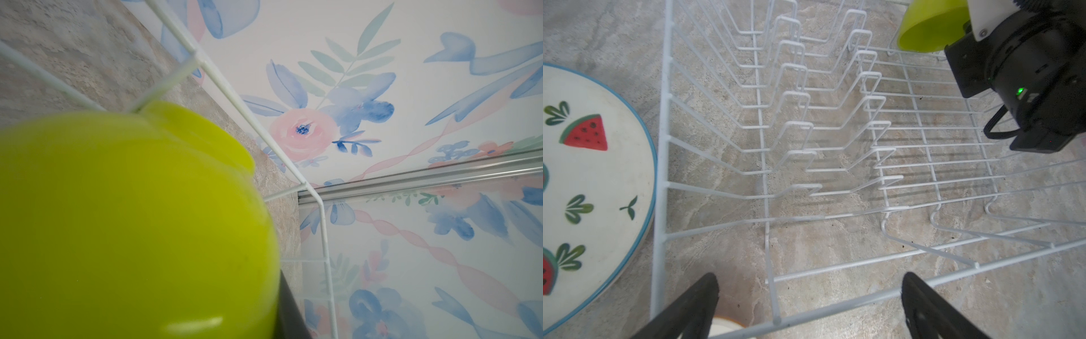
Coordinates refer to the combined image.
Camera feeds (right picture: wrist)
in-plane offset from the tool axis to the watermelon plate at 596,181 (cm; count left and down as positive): 18.1, -1.0
